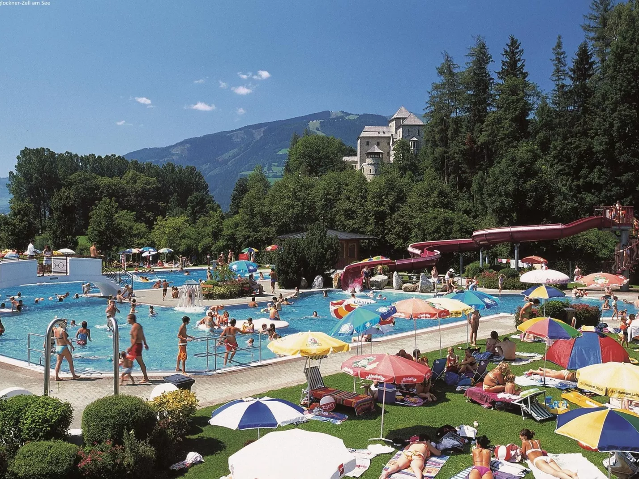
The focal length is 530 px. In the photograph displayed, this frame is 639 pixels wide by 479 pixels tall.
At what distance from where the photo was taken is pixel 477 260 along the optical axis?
4512 centimetres

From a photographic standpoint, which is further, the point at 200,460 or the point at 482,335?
the point at 482,335

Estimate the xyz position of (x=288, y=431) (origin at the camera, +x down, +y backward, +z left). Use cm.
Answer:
(245, -671, 39)

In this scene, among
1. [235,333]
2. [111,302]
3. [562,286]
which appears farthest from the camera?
[562,286]

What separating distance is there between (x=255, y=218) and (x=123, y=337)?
130ft

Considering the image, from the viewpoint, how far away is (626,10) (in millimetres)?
53739

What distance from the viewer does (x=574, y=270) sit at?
3762 cm

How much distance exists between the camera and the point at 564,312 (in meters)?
20.0

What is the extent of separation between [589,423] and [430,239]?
3960 centimetres

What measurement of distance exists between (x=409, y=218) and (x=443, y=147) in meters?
21.9

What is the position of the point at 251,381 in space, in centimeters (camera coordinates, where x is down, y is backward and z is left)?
(376, -1393, 179)

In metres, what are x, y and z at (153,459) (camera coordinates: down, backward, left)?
(3.46, -8.30, 2.61)

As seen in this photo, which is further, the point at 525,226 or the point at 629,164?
the point at 629,164

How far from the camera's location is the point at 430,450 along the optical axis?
911 centimetres

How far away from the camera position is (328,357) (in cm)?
1670

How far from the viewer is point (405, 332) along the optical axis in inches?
811

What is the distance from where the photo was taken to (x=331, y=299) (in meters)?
31.7

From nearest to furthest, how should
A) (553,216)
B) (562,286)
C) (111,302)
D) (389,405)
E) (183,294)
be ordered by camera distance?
(389,405) → (111,302) → (183,294) → (562,286) → (553,216)

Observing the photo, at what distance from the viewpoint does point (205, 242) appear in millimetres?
61102

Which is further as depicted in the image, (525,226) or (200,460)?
(525,226)

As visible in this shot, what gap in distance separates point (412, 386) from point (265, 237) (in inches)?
1903

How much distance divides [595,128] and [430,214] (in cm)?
1911

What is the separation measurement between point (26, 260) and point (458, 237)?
33435mm
